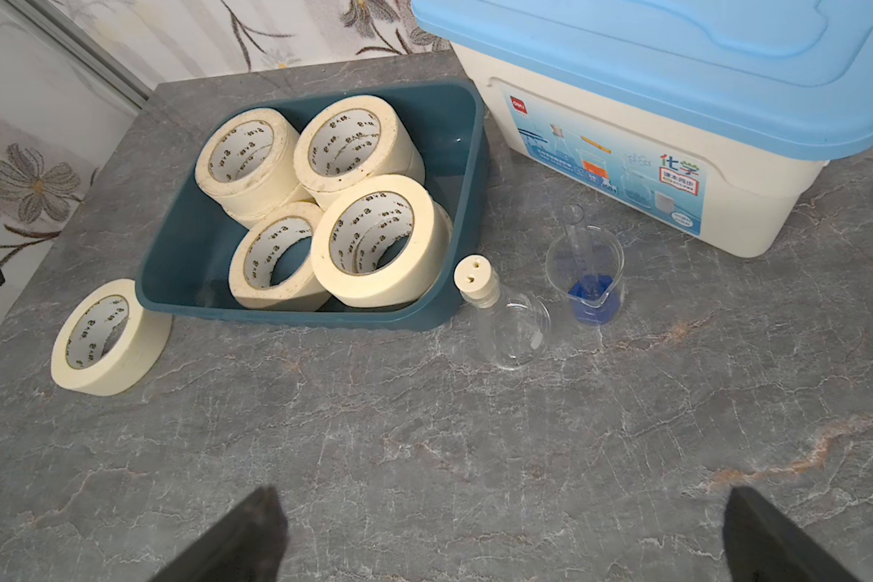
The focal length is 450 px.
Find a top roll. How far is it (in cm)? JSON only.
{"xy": [354, 144], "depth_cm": 49.6}
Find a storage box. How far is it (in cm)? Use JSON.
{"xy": [699, 30], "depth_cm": 25.6}
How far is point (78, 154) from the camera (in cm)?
73.3
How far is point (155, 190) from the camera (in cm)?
65.9
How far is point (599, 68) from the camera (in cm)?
26.5
